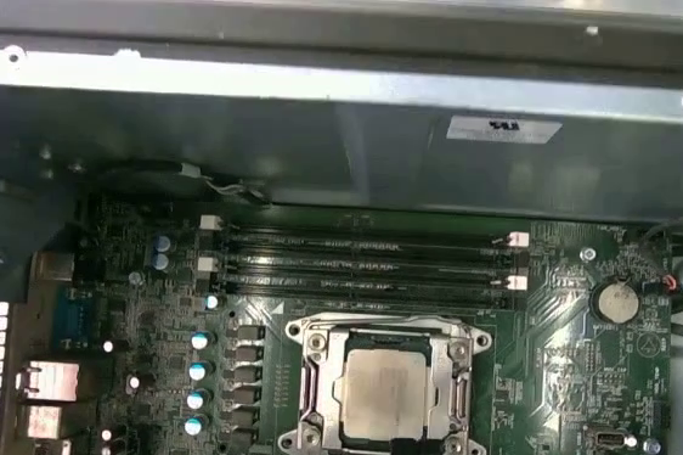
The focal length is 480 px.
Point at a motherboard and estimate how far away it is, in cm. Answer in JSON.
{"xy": [255, 348], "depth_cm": 23.5}
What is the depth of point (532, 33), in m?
0.097
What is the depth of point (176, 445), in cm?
23.8
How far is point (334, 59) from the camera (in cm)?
9.7
